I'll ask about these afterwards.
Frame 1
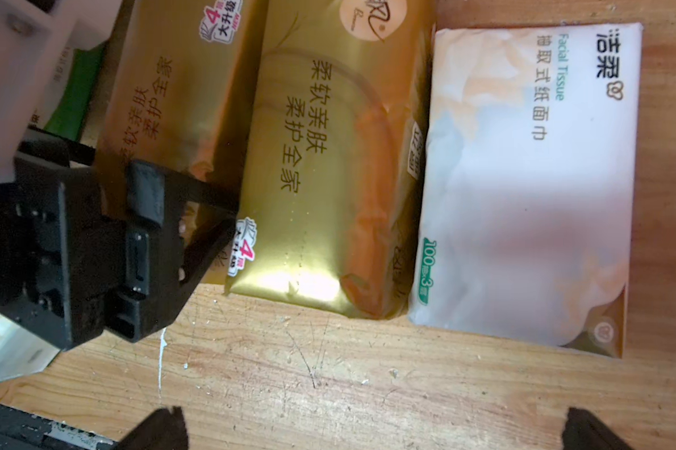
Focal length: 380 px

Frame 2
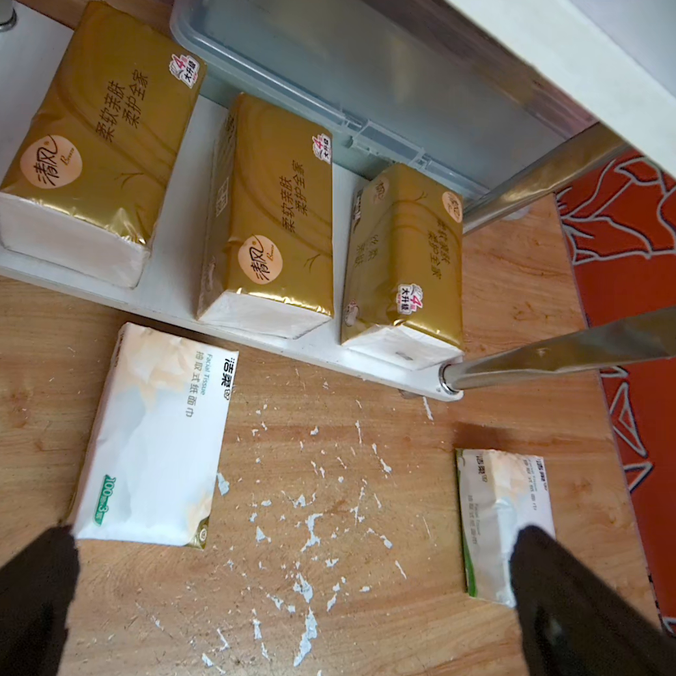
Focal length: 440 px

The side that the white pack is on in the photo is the left.
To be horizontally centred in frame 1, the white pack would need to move left.
